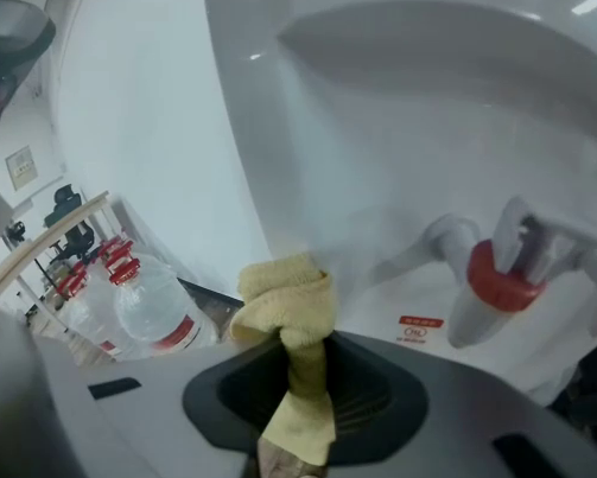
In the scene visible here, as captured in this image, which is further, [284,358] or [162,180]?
[162,180]

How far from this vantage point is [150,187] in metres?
0.605

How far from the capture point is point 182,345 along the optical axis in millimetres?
538

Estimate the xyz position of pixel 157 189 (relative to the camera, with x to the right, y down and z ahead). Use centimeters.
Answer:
(-54.1, -19.3, 58.8)

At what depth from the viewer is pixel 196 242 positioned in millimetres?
667

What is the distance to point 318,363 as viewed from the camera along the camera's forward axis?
0.294ft

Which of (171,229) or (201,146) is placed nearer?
(201,146)

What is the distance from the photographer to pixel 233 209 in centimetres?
47.3

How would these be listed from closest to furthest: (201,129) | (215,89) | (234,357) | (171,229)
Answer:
(234,357), (215,89), (201,129), (171,229)

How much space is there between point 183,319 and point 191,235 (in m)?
0.314

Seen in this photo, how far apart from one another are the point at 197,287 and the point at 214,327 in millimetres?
329

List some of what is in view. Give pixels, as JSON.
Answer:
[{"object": "bunched yellow cloth", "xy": [289, 299]}, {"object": "red tap", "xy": [496, 281]}, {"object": "white water dispenser", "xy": [425, 122]}]

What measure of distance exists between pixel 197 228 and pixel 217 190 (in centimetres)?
22.4

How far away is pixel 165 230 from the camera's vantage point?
0.733 meters

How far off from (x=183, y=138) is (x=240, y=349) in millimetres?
541

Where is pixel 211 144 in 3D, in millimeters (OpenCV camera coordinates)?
(-207, -226, 384)

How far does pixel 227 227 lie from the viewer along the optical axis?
52.9 centimetres

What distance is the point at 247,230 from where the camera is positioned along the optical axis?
1.633ft
